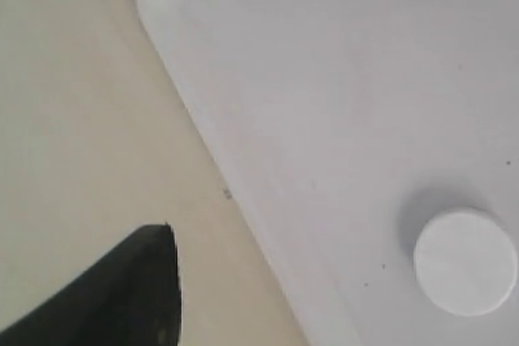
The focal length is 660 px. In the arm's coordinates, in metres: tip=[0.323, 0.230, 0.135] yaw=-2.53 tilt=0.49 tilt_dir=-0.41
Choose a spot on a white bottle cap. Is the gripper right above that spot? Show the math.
White bottle cap: at (467, 262)
Going straight down, the gripper lands at: (447, 190)
Gap right in the image ≈ 0.010 m
Gap up in the image ≈ -0.028 m
Image right, in the arm's axes = (cos(yaw), sin(yaw)) = (cos(-2.53), sin(-2.53)) = (-0.819, -0.574)
Image up, in the arm's axes = (-sin(yaw), cos(yaw)) = (0.574, -0.819)
Move = gap right × image right + gap up × image up = 0.010 × (-0.819, -0.574) + (-0.028) × (0.574, -0.819) = (-0.024, 0.017) m
Target = tip + move = (0.323, 0.230) + (-0.024, 0.017) = (0.299, 0.247) m
Length of the move = √((-0.024)² + 0.017²) = 0.029 m
Lined up (within 0.02 m)? 0.029 ≥ 0.02, so no
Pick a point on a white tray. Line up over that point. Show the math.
White tray: at (323, 62)
Going straight down, the gripper lands at: (447, 190)
Gap right in the image ≈ -0.056 m
Gap up in the image ≈ 0.055 m
Image right, in the arm's axes = (cos(yaw), sin(yaw)) = (cos(-2.53), sin(-2.53)) = (-0.819, -0.574)
Image up, in the arm's axes = (-sin(yaw), cos(yaw)) = (0.574, -0.819)
Move = gap right × image right + gap up × image up = -0.056 × (-0.819, -0.574) + 0.055 × (0.574, -0.819) = (0.077, -0.013) m
Target = tip + move = (0.323, 0.230) + (0.077, -0.013) = (0.400, 0.217) m
Length of the move = √(0.077² + (-0.013)²) = 0.078 m
Lined up to begin with (within 0.02 m)? 0.078 ≥ 0.02, so no
